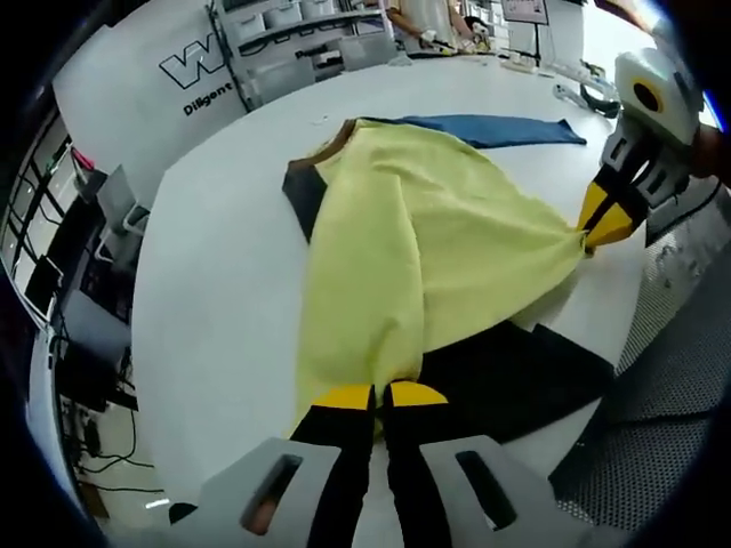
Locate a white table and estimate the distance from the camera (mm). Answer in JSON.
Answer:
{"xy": [217, 285], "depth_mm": 220}

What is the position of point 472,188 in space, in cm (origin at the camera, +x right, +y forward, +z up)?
(9.8, 21.2, 8.2)

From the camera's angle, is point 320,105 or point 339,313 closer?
point 339,313

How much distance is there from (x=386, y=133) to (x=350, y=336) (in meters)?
0.294

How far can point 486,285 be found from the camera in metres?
0.146

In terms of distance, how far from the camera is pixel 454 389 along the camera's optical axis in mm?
129

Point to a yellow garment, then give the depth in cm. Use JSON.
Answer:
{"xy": [423, 251], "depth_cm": 16.9}

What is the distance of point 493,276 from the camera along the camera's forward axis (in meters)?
0.148

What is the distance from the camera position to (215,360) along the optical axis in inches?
6.79

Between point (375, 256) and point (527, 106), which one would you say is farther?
point (527, 106)

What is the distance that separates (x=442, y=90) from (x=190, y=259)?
0.642 m

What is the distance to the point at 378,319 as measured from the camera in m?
0.136

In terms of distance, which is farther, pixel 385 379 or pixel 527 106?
pixel 527 106

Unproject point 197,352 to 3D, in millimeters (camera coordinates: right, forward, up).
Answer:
(-167, 180, -75)

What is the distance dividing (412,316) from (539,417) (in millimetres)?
110

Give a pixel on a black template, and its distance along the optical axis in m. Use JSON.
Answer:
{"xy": [514, 377], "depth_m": 0.124}

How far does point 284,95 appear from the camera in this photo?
143.1cm

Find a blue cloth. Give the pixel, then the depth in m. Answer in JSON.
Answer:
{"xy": [491, 128], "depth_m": 0.303}

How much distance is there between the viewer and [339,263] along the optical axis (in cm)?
16.8

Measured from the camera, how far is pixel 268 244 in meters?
0.236

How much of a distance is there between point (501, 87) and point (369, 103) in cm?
42.8
